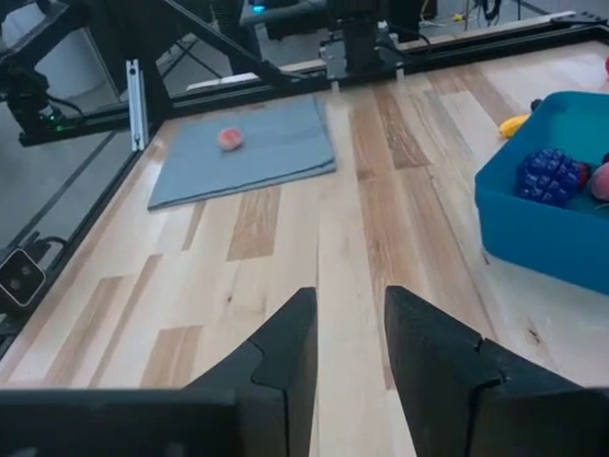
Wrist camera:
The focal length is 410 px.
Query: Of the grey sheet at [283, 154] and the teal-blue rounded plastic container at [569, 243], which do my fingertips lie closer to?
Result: teal-blue rounded plastic container
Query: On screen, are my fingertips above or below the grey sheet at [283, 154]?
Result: below
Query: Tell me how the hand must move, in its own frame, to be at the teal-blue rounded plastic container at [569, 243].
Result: 16.3 cm to the right, 4.9 cm down and 15.9 cm forward
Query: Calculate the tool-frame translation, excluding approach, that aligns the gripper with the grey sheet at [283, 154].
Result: 4.8 cm to the left and 3.9 cm down
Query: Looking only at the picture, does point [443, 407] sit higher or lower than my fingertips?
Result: lower
